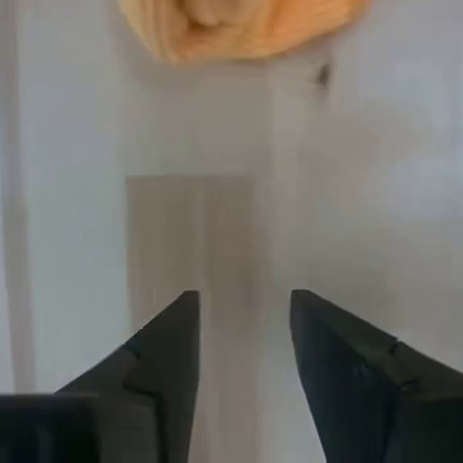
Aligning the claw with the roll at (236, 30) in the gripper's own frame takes 0.3 cm left and 6.7 cm up.
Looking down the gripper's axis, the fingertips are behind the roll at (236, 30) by 2.6 cm.
